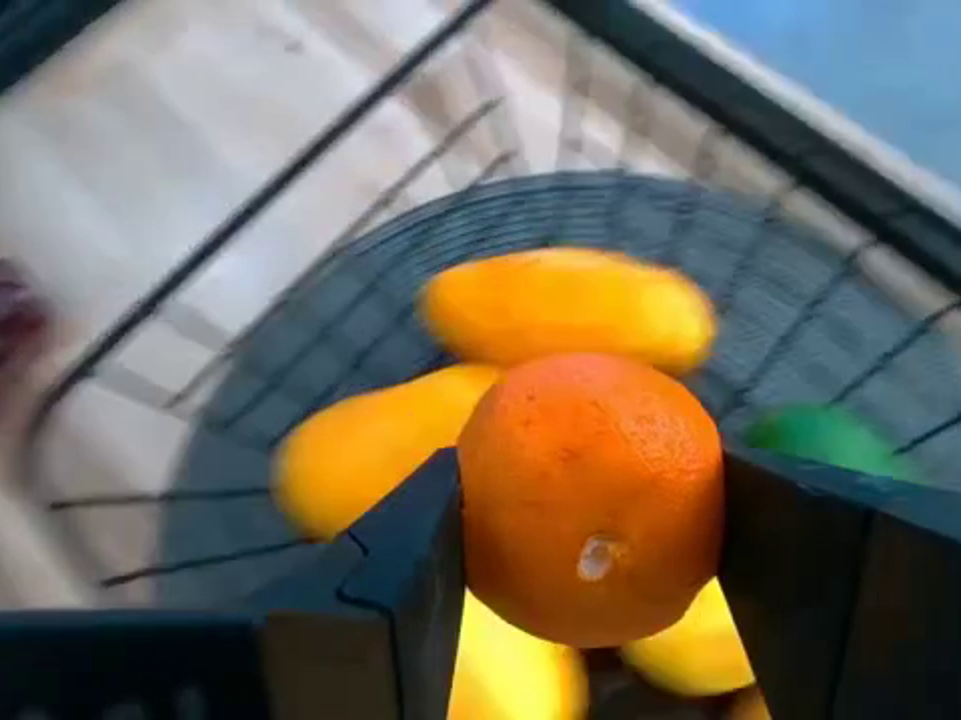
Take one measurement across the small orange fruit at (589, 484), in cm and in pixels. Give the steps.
True size ≈ 4.2 cm
Edge pixels: (589, 355), (589, 647)
Apparent size = 647 − 355 = 292 px
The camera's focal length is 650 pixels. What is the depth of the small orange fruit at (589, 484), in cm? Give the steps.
Distance from the camera = focal length × true size / apparent size = 650 × 4.2 / 292 = 9.3 cm
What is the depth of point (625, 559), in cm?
8.6
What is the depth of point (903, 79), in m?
0.322
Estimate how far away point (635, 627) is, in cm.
9.0
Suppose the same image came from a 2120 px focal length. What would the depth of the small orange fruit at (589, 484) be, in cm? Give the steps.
Distance from the camera = focal length × true size / apparent size = 2120 × 4.2 / 292 = 30.5 cm
